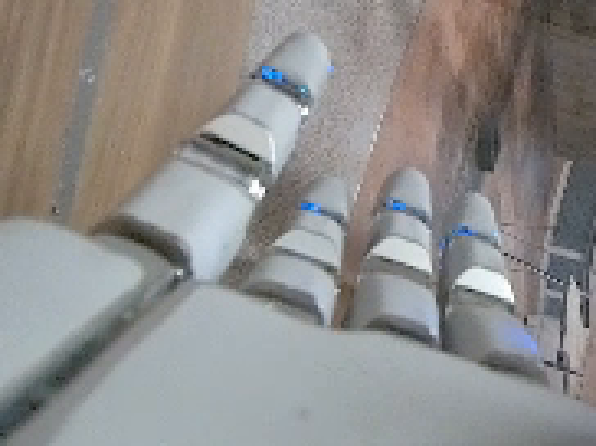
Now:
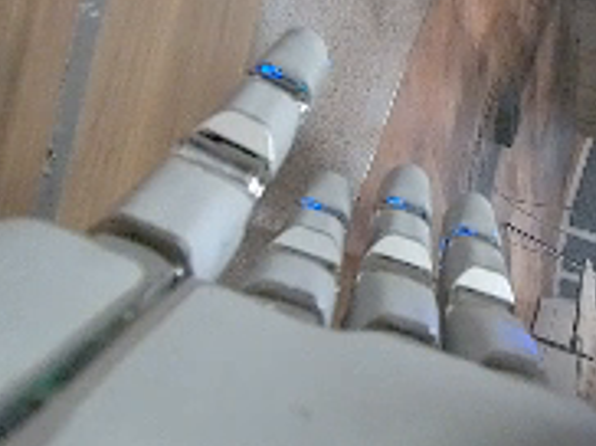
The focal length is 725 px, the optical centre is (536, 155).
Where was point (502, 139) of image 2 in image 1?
[484, 164]
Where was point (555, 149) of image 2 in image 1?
[535, 172]
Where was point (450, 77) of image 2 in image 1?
[431, 108]
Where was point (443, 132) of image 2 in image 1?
[427, 161]
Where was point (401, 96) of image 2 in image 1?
[384, 128]
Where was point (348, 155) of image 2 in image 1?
[336, 187]
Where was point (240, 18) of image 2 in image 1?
[230, 50]
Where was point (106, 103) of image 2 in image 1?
[103, 158]
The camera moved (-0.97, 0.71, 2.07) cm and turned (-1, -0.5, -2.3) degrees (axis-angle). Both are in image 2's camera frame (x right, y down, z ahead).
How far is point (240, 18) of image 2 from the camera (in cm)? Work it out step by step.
Match in image 1: (230, 50)
Lens distortion: small, but non-square pixels can throw off triangulation
Depth by eye ≈ 42.7 cm
